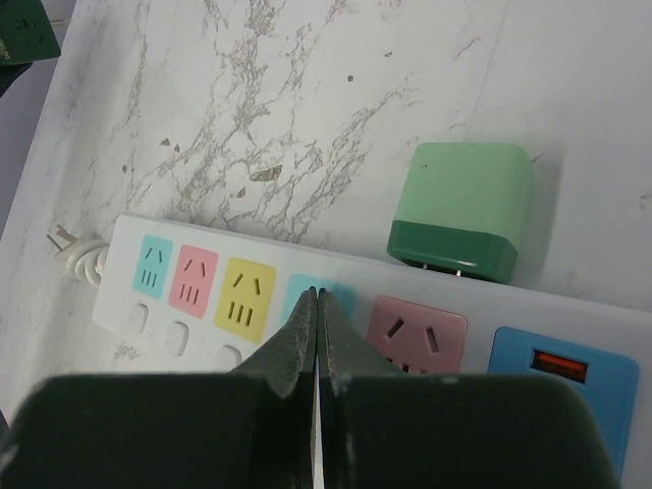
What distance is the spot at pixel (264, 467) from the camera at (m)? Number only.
0.042
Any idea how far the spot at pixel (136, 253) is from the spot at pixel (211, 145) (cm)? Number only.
8.8
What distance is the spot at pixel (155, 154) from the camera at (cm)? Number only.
31.9
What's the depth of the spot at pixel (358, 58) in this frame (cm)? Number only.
20.9
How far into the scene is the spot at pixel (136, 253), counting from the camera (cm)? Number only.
24.6
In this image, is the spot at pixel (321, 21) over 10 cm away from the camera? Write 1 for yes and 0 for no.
1
